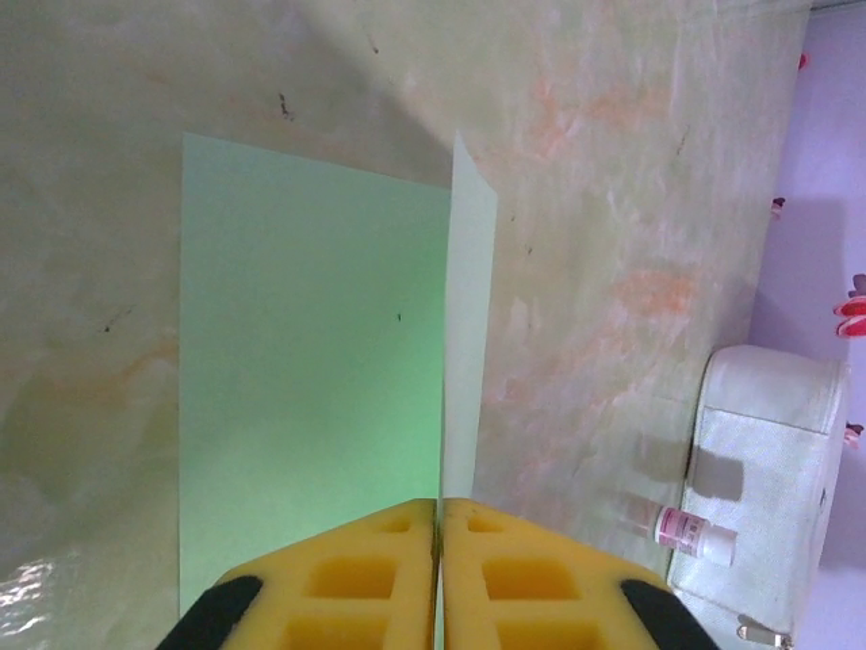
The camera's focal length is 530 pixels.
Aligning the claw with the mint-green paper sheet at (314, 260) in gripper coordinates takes 3 cm to the left and 3 cm up.
